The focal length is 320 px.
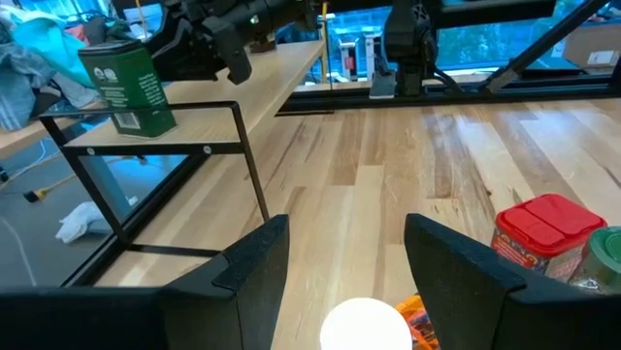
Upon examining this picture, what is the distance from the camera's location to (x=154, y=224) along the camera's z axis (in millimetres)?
427

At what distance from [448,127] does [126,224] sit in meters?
0.52

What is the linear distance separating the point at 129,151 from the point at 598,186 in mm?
524

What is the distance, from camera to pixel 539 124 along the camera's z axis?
515 millimetres

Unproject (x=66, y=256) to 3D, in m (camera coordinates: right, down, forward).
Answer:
(-1.254, 0.395, 1.578)

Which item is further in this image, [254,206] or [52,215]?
[52,215]

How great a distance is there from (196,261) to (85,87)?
100.9cm

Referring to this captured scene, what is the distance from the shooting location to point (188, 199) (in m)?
0.47

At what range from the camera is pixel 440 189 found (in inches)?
16.18

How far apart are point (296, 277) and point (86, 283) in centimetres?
23.4

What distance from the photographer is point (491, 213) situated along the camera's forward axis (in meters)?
0.36

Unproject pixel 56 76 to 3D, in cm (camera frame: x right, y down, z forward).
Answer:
(-81.2, -32.3, 98.4)

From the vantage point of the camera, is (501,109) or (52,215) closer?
(501,109)

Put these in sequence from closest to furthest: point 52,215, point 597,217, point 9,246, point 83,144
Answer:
point 597,217
point 83,144
point 9,246
point 52,215

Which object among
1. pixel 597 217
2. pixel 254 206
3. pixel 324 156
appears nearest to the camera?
pixel 597 217

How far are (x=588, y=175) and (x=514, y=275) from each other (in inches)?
17.79

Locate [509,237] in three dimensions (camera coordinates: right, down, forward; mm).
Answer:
(149, 45, 236)

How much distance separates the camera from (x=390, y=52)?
1.973ft

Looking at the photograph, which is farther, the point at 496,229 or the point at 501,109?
the point at 501,109

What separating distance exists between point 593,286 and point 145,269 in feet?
1.31

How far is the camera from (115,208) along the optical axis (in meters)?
0.36

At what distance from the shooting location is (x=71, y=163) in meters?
0.31

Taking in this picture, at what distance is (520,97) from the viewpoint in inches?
23.38
